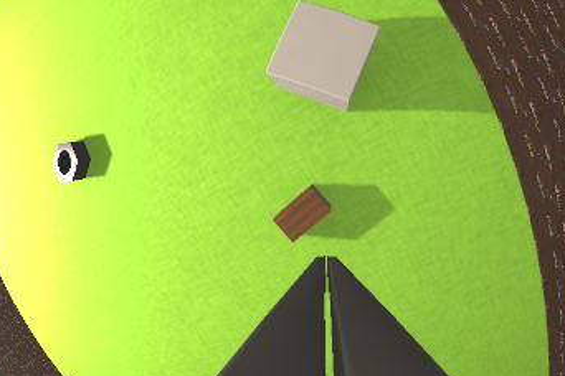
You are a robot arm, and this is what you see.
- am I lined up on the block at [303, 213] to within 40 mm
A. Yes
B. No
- A. Yes
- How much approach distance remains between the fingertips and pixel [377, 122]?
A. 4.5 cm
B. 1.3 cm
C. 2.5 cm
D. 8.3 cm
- D. 8.3 cm
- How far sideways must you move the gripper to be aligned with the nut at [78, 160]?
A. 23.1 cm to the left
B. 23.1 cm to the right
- A. 23.1 cm to the left
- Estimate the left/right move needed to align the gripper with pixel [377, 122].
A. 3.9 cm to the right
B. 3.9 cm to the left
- A. 3.9 cm to the right
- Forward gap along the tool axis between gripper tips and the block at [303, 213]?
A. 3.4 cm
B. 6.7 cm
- B. 6.7 cm
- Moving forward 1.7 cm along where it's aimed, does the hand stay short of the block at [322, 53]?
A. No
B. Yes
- B. Yes
